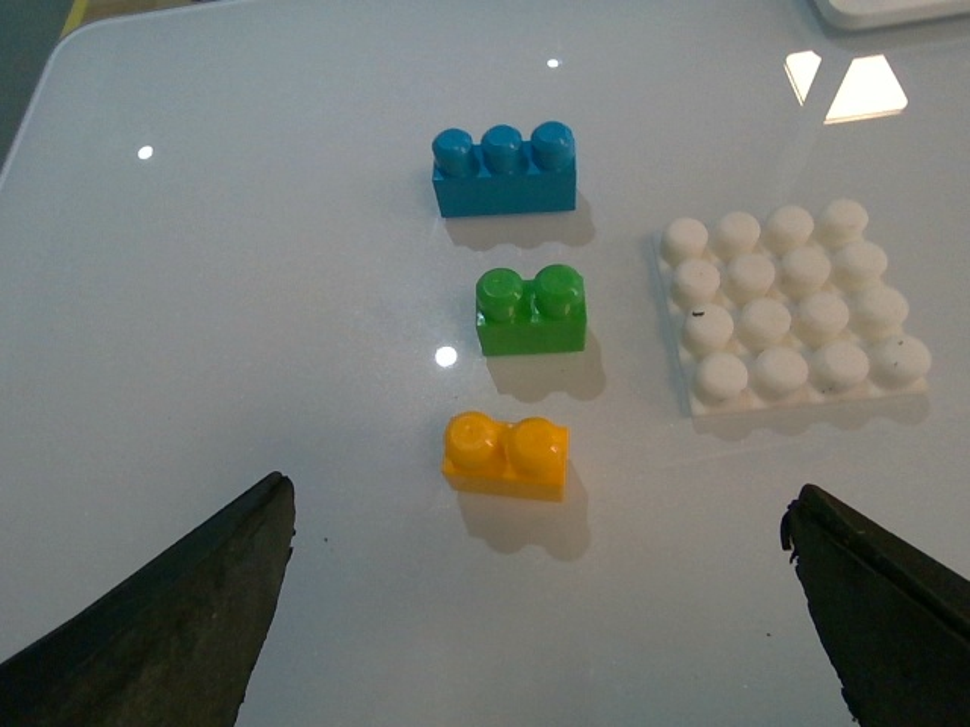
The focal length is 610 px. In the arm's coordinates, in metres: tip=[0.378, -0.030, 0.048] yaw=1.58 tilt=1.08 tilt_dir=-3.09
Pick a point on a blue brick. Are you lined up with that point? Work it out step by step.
Blue brick: at (503, 174)
Spot straight below the gripper: (534, 661)
Offset right in the picture ~ -0.009 m
Offset up in the picture ~ 0.278 m
Picture right, in the arm's axes = (cos(yaw), sin(yaw)) = (cos(1.58), sin(1.58)) = (-0.009, 1.000)
Picture up, in the arm's axes = (-sin(yaw), cos(yaw)) = (-1.000, -0.009)
Move = offset right * picture right + offset up * picture up = -0.009 * (-0.009, 1.000) + 0.278 * (-1.000, -0.009) = (-0.278, -0.012) m
Goal = tip + move = (0.378, -0.030) + (-0.278, -0.012) = (0.100, -0.042) m
Length of the move = sqrt((-0.278)**2 + (-0.012)**2) = 0.278 m
Lined up (within 0.02 m)? 0.278 >= 0.02, so no
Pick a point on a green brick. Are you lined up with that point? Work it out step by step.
Green brick: at (523, 317)
Spot straight below the gripper: (534, 661)
Offset right in the picture ~ 0.001 m
Offset up in the picture ~ 0.168 m
Picture right, in the arm's axes = (cos(yaw), sin(yaw)) = (cos(1.58), sin(1.58)) = (-0.009, 1.000)
Picture up, in the arm's axes = (-sin(yaw), cos(yaw)) = (-1.000, -0.009)
Move = offset right * picture right + offset up * picture up = 0.001 * (-0.009, 1.000) + 0.168 * (-1.000, -0.009) = (-0.168, -0.001) m
Goal = tip + move = (0.378, -0.030) + (-0.168, -0.001) = (0.210, -0.031) m
Length of the move = sqrt((-0.168)**2 + (-0.001)**2) = 0.168 m
Lined up (within 0.02 m)? 0.168 >= 0.02, so no
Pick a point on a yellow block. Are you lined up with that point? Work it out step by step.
Yellow block: at (493, 458)
Spot straight below the gripper: (534, 661)
Offset right in the picture ~ -0.017 m
Offset up in the picture ~ 0.085 m
Picture right, in the arm's axes = (cos(yaw), sin(yaw)) = (cos(1.58), sin(1.58)) = (-0.009, 1.000)
Picture up, in the arm's axes = (-sin(yaw), cos(yaw)) = (-1.000, -0.009)
Move = offset right * picture right + offset up * picture up = -0.017 * (-0.009, 1.000) + 0.085 * (-1.000, -0.009) = (-0.085, -0.018) m
Goal = tip + move = (0.378, -0.030) + (-0.085, -0.018) = (0.293, -0.048) m
Length of the move = sqrt((-0.085)**2 + (-0.018)**2) = 0.087 m
Lined up (within 0.02 m)? 0.087 >= 0.02, so no
